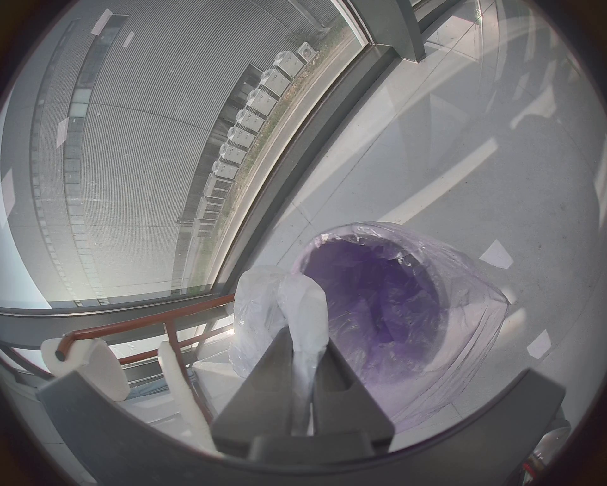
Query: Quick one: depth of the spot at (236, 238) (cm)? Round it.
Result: It's about 69 cm away.
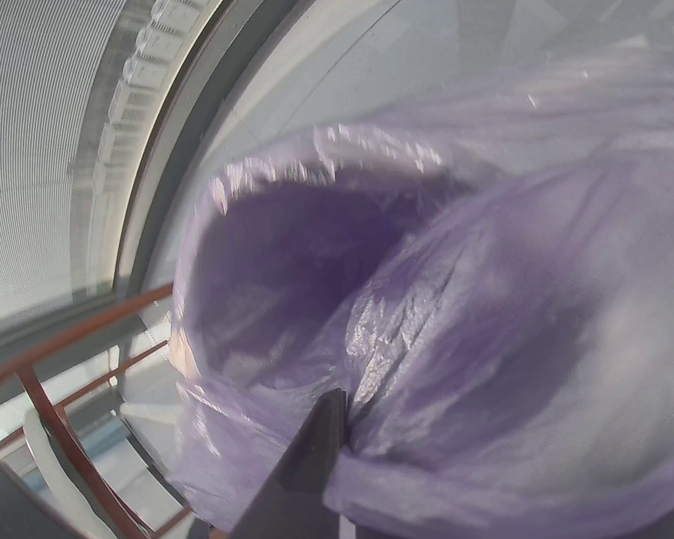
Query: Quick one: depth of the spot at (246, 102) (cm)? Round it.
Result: It's about 36 cm away.
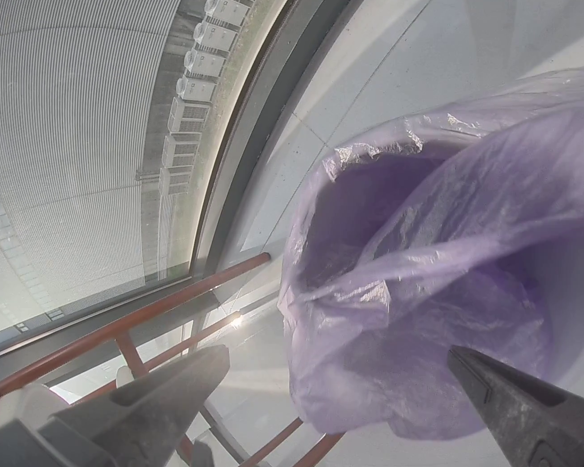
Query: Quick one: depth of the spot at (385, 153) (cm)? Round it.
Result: It's about 13 cm away.
